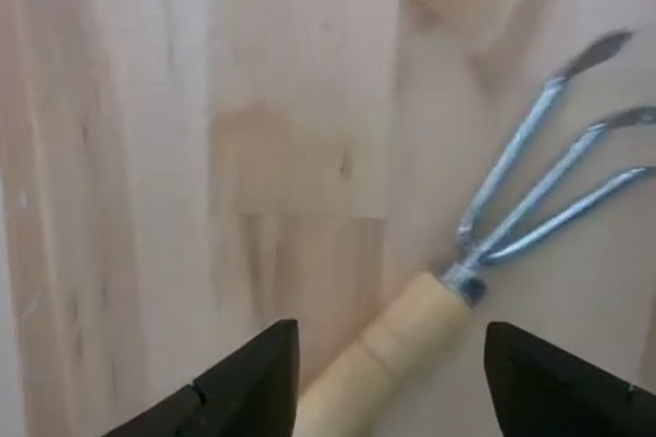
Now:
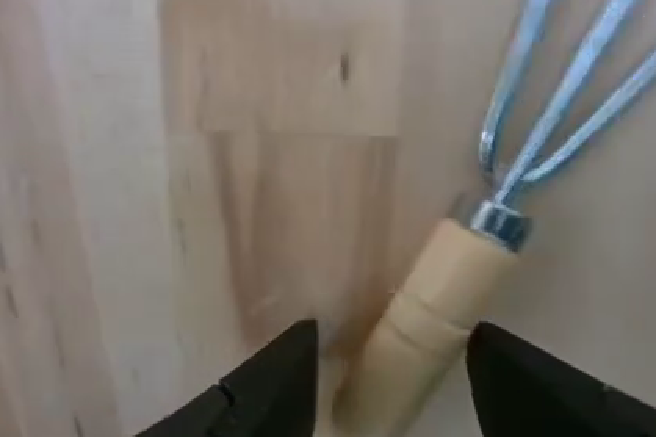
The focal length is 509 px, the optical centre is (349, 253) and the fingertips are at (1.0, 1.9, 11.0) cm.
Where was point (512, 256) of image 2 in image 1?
[469, 309]
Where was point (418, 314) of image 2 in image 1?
[390, 341]
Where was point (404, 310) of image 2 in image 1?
[380, 337]
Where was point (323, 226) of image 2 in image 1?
[327, 283]
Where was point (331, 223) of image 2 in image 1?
[333, 281]
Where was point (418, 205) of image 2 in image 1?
[400, 267]
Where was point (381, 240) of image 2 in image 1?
[372, 293]
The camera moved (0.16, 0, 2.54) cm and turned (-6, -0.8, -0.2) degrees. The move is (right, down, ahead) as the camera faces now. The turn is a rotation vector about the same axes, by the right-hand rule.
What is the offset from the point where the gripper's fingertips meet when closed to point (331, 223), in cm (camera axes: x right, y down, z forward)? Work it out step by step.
Match in image 1: (333, 281)
Lens distortion: small, but the parallax is too slight for a reliable depth
Depth by eye ~ 9.1 cm
Right of the camera = (x - centre x) * depth / focal length = (331 - 349) * 9.1 / 509 = -0.3 cm
Down from the camera = (y - centre y) * depth / focal length = (223 - 253) * 9.1 / 509 = -0.5 cm
From the fingertips = (right, down, depth) - fingertips = (-0.3, -0.5, 9.1) - (1.0, 1.9, 11.0) = (-1.3, -2.4, -1.9) cm
Is that point where the fingertips would close? no
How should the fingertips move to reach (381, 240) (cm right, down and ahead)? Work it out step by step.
Match in image 1: (372, 293)
Lens distortion: small
With the camera's turn undone = (372, 293) rotated by (6, 0.8, 0.2) degrees = (379, 240)
Parallax in x = 379 - 381 = -2 px, too small to triangulate
Depth by eye ~ 9.3 cm
Right of the camera = (x - centre x) * depth / focal length = (381 - 349) * 9.3 / 509 = 0.6 cm
Down from the camera = (y - centre y) * depth / focal length = (240 - 253) * 9.3 / 509 = -0.2 cm
From the fingertips = (right, down, depth) - fingertips = (0.6, -0.2, 9.3) - (1.0, 1.9, 11.0) = (-0.4, -2.1, -1.7) cm
Is that point where the fingertips would close? no
